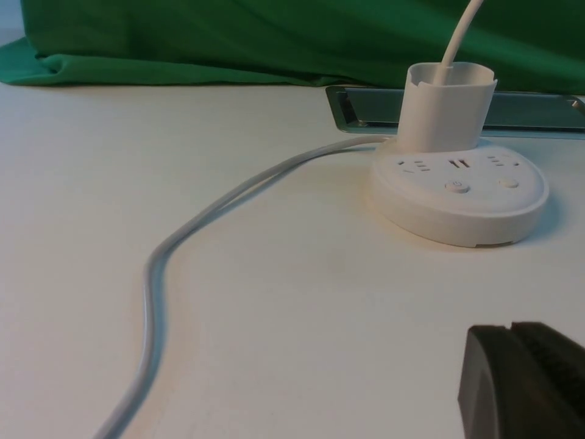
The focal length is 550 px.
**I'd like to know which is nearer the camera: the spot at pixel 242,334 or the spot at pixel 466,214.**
spot at pixel 242,334

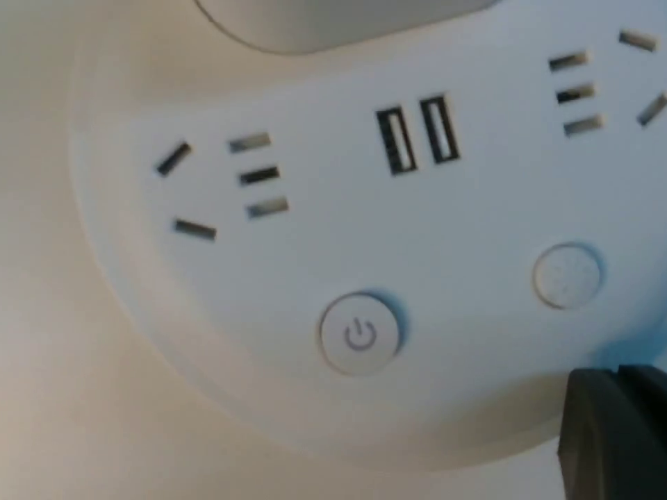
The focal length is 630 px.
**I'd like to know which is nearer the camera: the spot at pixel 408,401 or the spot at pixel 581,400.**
spot at pixel 581,400

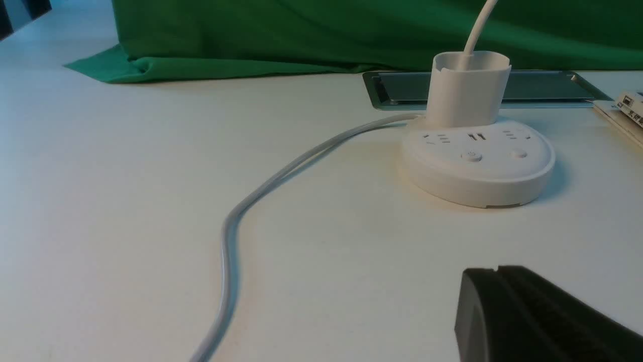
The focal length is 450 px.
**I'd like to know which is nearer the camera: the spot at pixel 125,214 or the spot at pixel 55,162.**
spot at pixel 125,214

